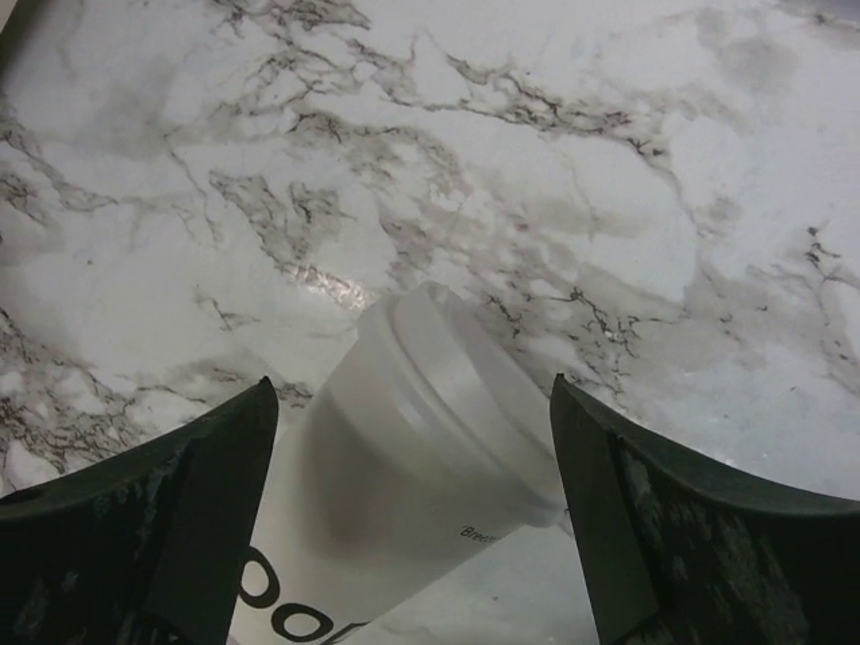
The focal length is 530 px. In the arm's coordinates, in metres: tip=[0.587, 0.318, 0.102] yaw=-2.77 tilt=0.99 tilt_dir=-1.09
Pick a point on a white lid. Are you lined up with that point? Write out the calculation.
White lid: pixel (481, 410)
Going straight down, the gripper lands at: (412, 395)
Error right in the picture: about 0.020 m
Error up in the picture: about -0.004 m
Picture right, in the arm's axes = (cos(yaw), sin(yaw)) = (cos(-2.77), sin(-2.77)) = (-0.932, -0.363)
Picture up, in the arm's axes = (-sin(yaw), cos(yaw)) = (0.363, -0.932)
Move = error right * picture right + error up * picture up = 0.020 * (-0.932, -0.363) + (-0.004) * (0.363, -0.932) = (-0.020, -0.004) m
Goal = tip + move = (0.587, 0.318) + (-0.020, -0.004) = (0.567, 0.314) m
Distance to move = sqrt((-0.020)^2 + (-0.004)^2) = 0.02040 m
Lined up (within 0.02 m)? 0.02040 >= 0.02, so no
